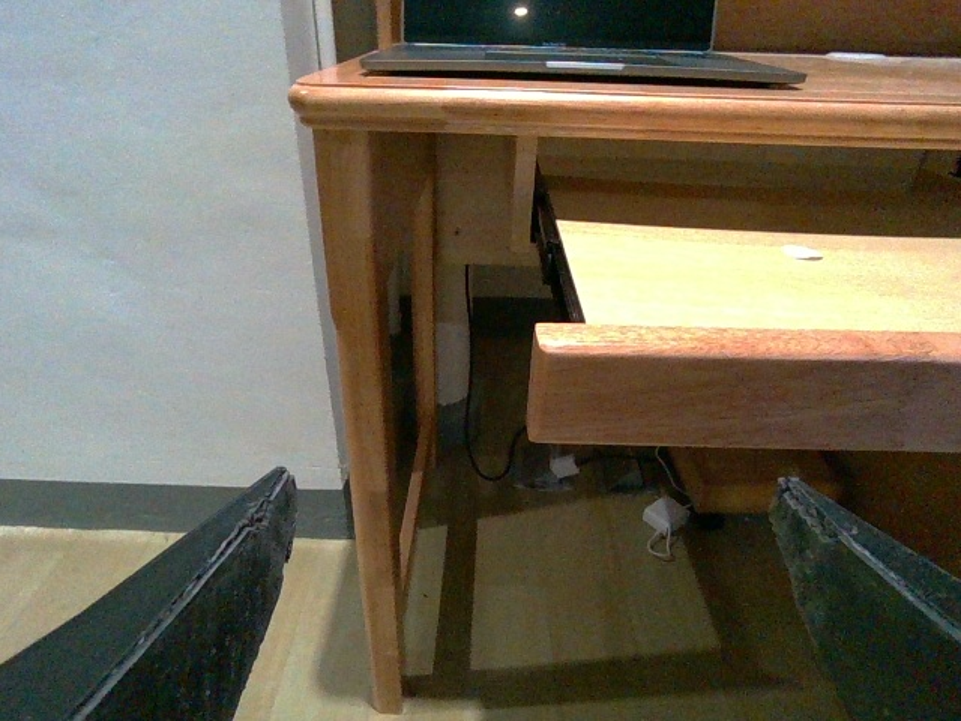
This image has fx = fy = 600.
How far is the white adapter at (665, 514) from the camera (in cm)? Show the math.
True span ≈ 5.9 cm
Edges: (653, 503), (679, 528)
Apparent span = √((679 − 653)² + (528 − 503)²) = 36 px
Distance = focal length × true span ÷ apparent span = 600 × 5.9 ÷ 36 = 98.3 cm
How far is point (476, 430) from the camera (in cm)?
124.8
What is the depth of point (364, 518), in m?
0.56
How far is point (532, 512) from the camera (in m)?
1.06
